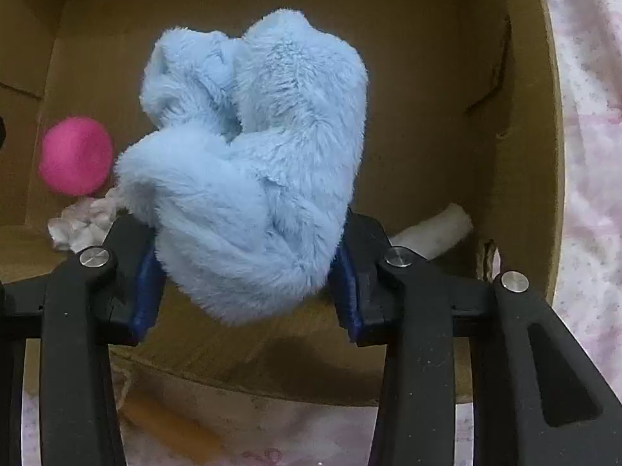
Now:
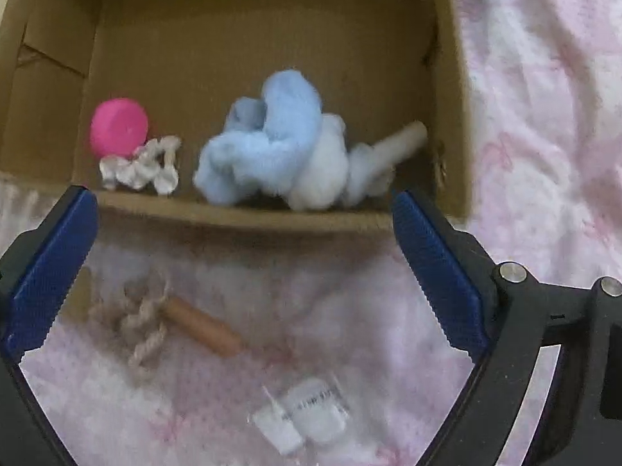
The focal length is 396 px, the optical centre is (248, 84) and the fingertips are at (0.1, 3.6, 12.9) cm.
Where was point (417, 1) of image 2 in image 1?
[468, 24]
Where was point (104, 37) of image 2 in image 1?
[64, 50]
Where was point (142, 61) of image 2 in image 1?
[106, 85]
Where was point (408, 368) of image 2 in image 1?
out of view
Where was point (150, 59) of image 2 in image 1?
[117, 82]
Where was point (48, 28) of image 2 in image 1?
out of view
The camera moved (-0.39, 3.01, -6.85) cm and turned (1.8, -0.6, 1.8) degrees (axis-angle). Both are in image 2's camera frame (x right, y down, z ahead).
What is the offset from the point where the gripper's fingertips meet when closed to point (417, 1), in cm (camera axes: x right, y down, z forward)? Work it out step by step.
Same point in image 1: (468, 24)
Lens distortion: too large to triangulate
Depth ≈ 24.7 cm
Right of the camera ≈ 11.5 cm
Down from the camera ≈ -5.6 cm
From the fingertips = (right, down, depth) − fingertips = (11.5, -5.6, 24.7) − (0.1, 3.6, 12.9) = (11.4, -9.2, 11.8) cm
Between the fingers? no
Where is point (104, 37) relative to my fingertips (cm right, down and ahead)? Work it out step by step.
Same point in image 1: (64, 50)
Lens distortion: too large to triangulate
Depth ≈ 33.6 cm
Right of the camera ≈ -12.8 cm
Down from the camera ≈ -4.2 cm
From the fingertips = (right, down, depth) − fingertips = (-12.8, -4.2, 33.6) − (0.1, 3.6, 12.9) = (-12.9, -7.8, 20.7) cm
Between the fingers? no
